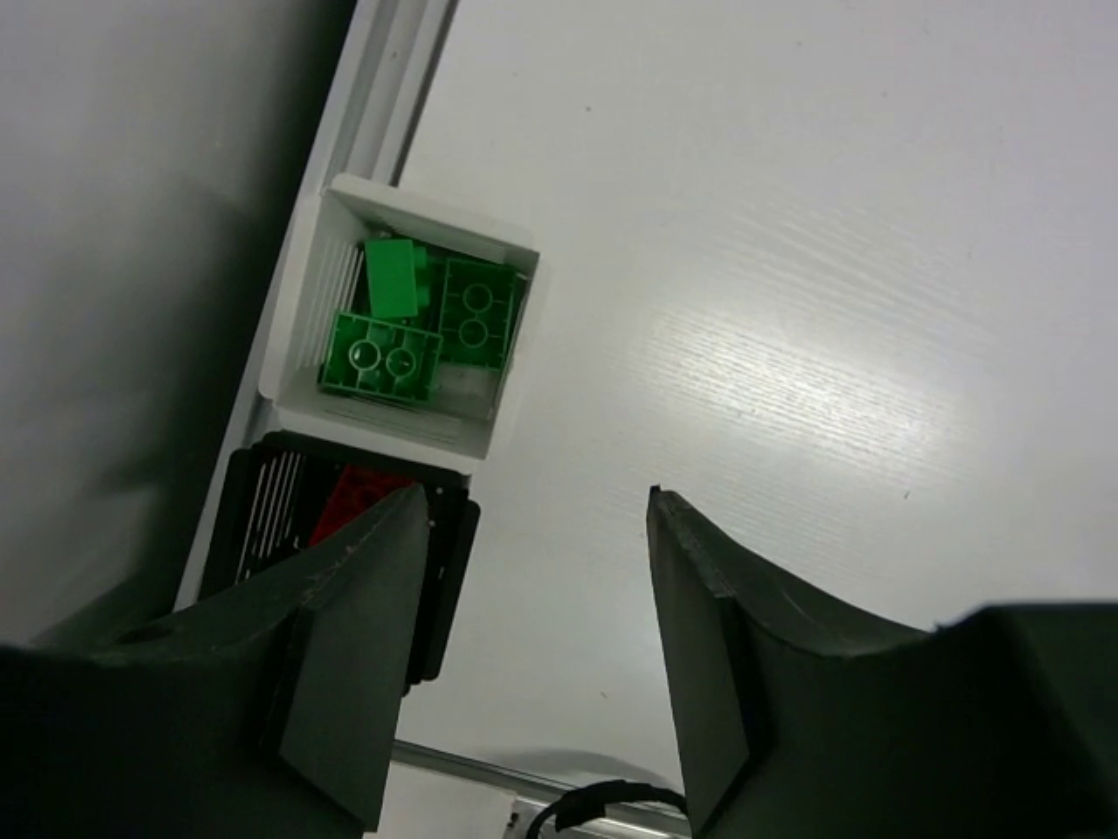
**Is the white ribbed plastic bin located at (451,444)'s width under 3 cm? Answer yes or no.**
no

**Along the viewing direction, how far away is the black slatted bin located at (285,490)?**
About 29.1 cm from the camera.

**Q: distance between the white ribbed plastic bin located at (451,444) and the black slatted bin located at (285,490)?**
It's about 9.3 cm.

